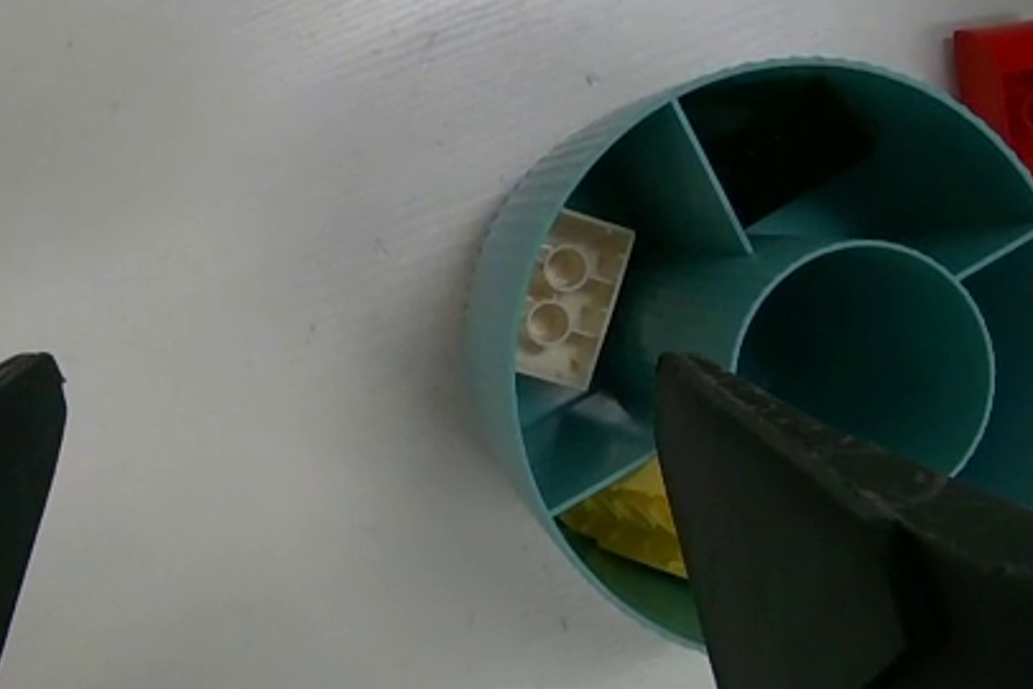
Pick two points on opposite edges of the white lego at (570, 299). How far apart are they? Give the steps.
Physical size ≈ 4.7 cm
Edges: (546, 381), (594, 219)
Apparent size = √((594 − 546)² + (381 − 219)²) = 169 px
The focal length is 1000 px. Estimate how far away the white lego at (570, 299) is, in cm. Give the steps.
Depth = focal length × physical size / apparent size = 1000 × 4.7 / 169 = 27.8 cm
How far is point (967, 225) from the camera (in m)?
0.265
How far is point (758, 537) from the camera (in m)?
0.109
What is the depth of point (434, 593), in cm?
33.0
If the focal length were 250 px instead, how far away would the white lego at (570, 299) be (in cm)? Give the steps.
Depth = focal length × physical size / apparent size = 250 × 4.7 / 169 = 7.0 cm
